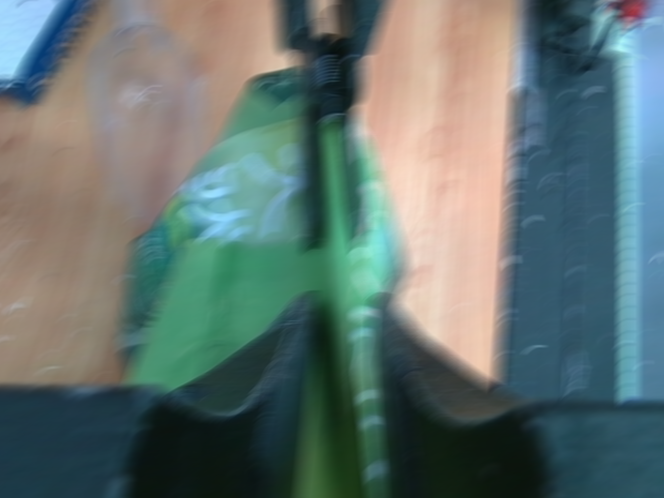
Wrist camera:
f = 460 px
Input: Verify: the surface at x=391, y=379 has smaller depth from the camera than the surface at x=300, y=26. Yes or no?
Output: yes
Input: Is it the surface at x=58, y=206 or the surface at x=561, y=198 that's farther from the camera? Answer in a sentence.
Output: That would be the surface at x=561, y=198.
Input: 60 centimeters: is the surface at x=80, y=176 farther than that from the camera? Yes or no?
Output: no
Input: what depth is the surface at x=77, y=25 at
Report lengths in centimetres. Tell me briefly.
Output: 29.3 centimeters or so.
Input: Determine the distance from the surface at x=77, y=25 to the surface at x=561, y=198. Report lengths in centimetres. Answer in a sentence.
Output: My estimate is 38.6 centimeters.
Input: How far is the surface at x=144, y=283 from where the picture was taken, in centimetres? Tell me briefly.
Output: About 19.3 centimeters.
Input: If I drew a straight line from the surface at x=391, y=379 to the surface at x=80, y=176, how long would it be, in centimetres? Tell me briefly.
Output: Close to 27.4 centimeters.
